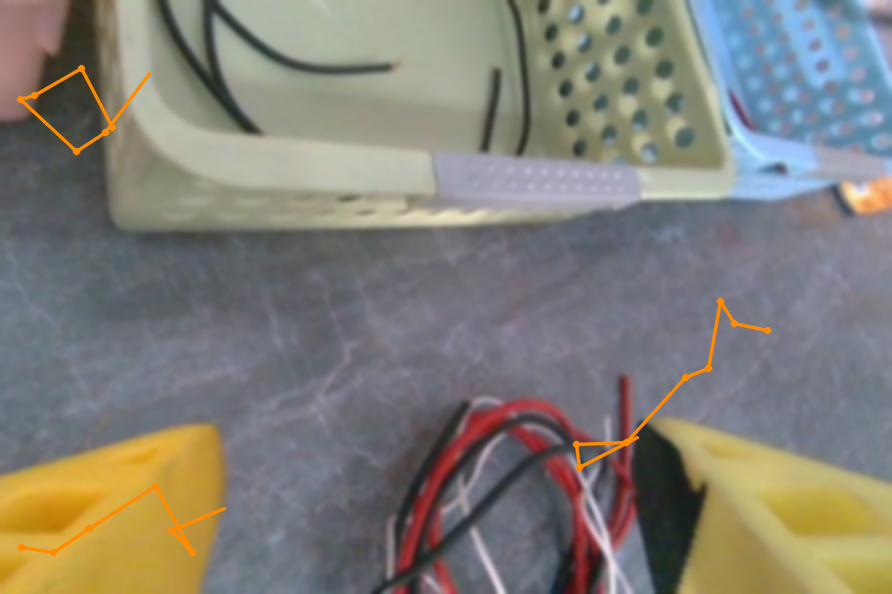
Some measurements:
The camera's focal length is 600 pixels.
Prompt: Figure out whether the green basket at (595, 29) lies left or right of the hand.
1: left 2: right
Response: 2: right

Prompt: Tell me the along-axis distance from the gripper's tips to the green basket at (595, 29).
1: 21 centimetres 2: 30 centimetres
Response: 1: 21 centimetres

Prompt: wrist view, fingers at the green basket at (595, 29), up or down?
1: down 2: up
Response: 2: up

